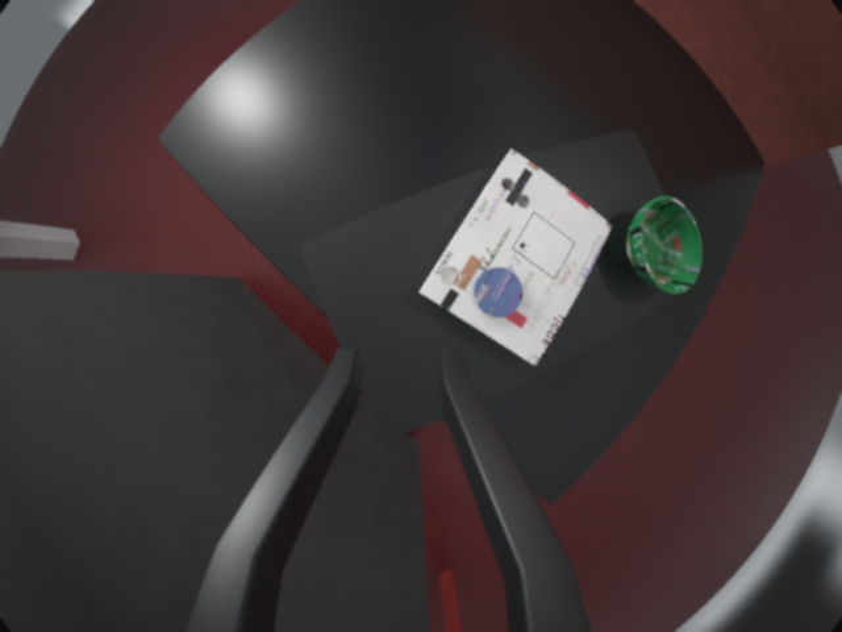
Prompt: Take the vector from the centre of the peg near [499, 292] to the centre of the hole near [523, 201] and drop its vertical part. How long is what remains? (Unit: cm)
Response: 10.9

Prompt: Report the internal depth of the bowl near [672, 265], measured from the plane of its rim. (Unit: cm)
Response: 6.0

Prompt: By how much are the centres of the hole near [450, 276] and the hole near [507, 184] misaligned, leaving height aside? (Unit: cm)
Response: 12.6

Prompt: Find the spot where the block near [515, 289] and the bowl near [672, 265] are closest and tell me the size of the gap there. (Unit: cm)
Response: 3.2

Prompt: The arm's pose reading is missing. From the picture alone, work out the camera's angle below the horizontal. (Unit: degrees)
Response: 85

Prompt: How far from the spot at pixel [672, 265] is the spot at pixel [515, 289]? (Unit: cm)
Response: 27.6

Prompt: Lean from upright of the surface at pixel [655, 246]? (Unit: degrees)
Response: 89

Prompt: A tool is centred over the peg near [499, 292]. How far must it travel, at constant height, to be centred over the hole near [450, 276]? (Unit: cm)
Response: 5.5

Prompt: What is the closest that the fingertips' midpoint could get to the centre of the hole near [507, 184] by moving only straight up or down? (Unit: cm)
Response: 18.8

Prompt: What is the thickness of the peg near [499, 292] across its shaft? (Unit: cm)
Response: 5.4

